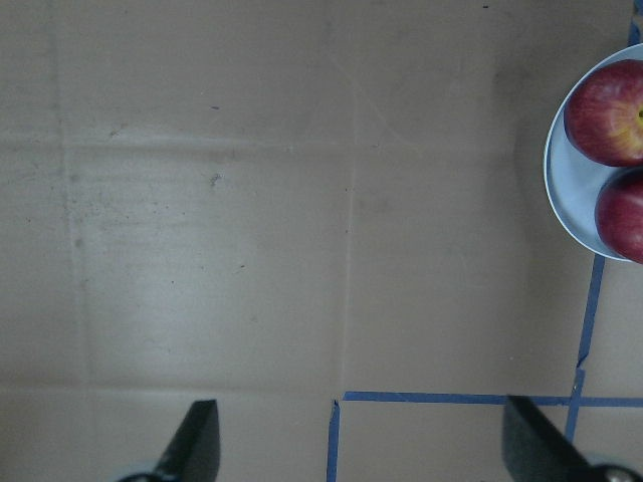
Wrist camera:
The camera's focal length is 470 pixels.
To bring the jaws onto the apple at <604, 109> vertically in the wrist view, the gripper should travel 13.2 cm up.
To center on the apple at <604, 109>, the arm must translate right.
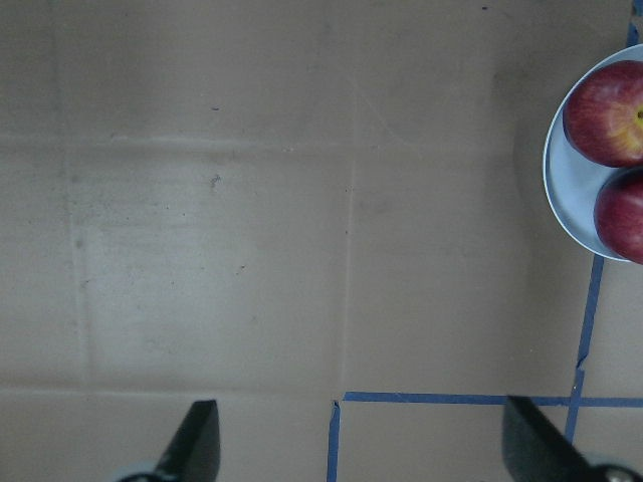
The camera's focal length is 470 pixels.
To bring the jaws onto the apple at <604, 107> vertically in the wrist view, the gripper should travel 13.4 cm up.
To center on the apple at <604, 107>, the arm must translate right.
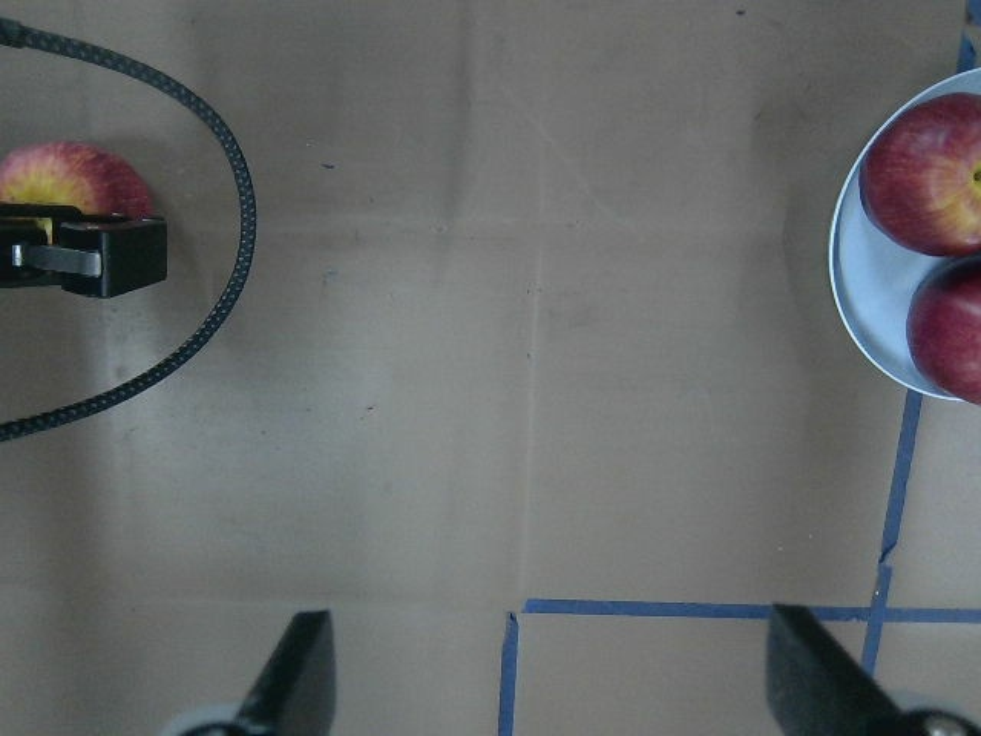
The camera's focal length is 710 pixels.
To bring the jaws onto the apple at <921, 164> vertically in the wrist view, the gripper should travel 13.4 cm up.
To center on the apple at <921, 164>, the arm must translate right.
